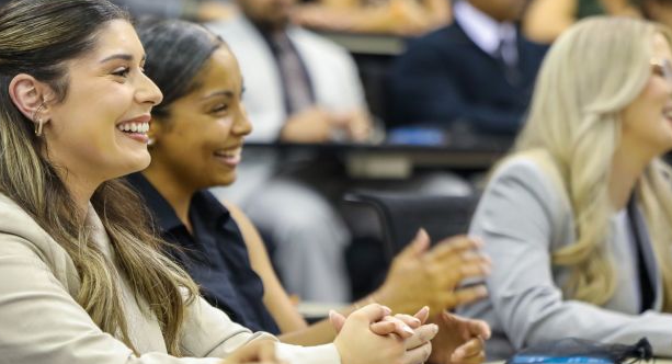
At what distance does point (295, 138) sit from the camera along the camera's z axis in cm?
934

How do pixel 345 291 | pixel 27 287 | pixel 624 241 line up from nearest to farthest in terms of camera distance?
pixel 27 287
pixel 624 241
pixel 345 291

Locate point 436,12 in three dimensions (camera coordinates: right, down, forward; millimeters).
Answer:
(468, -786, 12854)

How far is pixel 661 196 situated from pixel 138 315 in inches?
96.7

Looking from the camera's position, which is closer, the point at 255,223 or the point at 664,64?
the point at 664,64

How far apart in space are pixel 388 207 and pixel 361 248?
10.4 ft

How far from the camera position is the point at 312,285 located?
361 inches

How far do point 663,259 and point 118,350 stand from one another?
9.41 feet

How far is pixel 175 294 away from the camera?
13.9ft

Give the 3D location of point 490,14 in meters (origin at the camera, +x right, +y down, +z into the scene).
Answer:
(0.65, -0.70, 11.65)

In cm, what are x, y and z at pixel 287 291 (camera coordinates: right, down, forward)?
(-16, 36, 912)

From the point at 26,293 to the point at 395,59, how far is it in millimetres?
8314

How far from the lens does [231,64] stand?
5.25 metres

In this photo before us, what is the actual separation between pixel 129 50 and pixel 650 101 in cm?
216

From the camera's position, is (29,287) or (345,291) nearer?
(29,287)

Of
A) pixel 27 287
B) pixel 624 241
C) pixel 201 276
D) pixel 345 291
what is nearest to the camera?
pixel 27 287

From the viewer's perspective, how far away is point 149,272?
13.7 ft

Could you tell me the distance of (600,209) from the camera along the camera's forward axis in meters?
5.90

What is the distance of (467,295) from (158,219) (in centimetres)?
65

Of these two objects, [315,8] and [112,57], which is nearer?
[112,57]

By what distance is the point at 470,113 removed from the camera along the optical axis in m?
10.8

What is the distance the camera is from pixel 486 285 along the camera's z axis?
5.86 metres

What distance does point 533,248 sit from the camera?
5.71 m
